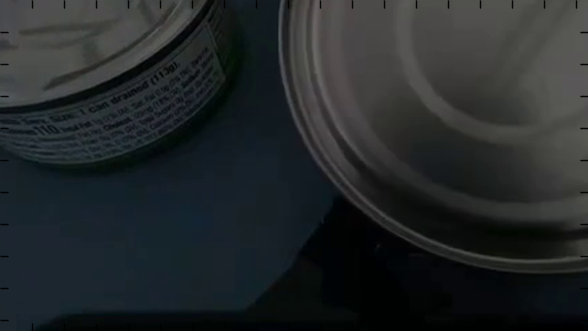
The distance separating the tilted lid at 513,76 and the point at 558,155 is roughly 19 mm.
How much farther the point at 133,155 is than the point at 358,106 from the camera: 30 mm.
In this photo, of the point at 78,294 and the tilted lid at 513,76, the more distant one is the point at 78,294.
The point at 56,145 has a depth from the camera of 114 mm.
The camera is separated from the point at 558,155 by 83 mm.
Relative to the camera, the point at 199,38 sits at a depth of 114 mm.
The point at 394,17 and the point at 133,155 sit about 78 mm from each other.
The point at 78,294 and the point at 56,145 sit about 37 mm from each other.
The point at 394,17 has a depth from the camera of 96 mm.
